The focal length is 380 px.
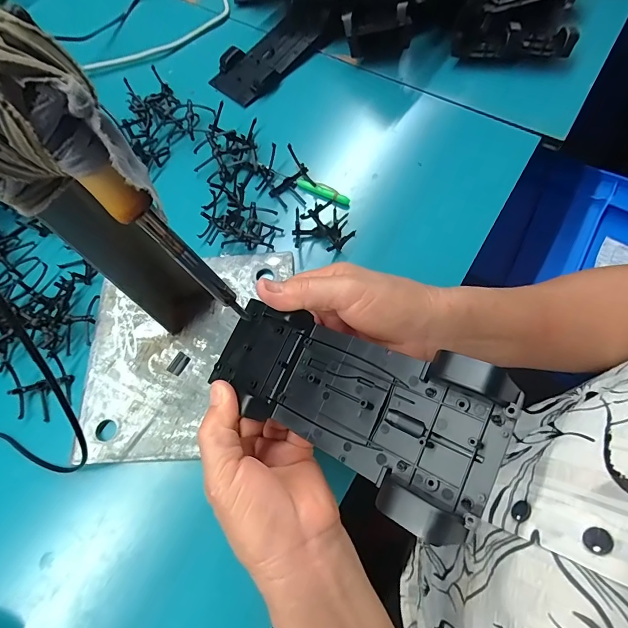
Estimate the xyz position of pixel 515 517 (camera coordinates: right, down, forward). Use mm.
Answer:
(120, 121, 226)

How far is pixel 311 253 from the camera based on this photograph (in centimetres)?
42.0

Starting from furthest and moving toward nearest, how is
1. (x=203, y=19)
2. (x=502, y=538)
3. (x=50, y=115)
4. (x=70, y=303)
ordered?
1. (x=203, y=19)
2. (x=70, y=303)
3. (x=502, y=538)
4. (x=50, y=115)

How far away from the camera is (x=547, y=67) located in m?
0.484

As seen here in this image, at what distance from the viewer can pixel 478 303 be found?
25.9 cm

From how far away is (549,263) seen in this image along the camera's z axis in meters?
0.642

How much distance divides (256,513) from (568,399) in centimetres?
23.1

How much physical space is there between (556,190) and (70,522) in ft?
2.495

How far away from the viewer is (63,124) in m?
0.167

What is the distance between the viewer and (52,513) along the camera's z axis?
12.55 inches

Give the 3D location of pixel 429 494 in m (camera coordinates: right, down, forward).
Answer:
(0.055, 0.086, 0.182)

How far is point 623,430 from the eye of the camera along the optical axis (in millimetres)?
199

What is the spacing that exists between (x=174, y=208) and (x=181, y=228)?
2.5 centimetres

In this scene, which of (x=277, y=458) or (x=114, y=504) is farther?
(x=114, y=504)

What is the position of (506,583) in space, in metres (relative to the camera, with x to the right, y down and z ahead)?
(0.107, 0.149, 0.211)

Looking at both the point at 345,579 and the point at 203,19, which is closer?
the point at 345,579

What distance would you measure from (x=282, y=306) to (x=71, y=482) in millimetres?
253

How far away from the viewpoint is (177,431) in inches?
13.13

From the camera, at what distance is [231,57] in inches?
19.79

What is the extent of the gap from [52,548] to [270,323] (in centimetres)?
26.1

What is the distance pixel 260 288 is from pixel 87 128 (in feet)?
0.392

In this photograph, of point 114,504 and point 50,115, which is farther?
point 114,504

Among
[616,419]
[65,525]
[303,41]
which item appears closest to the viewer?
[616,419]
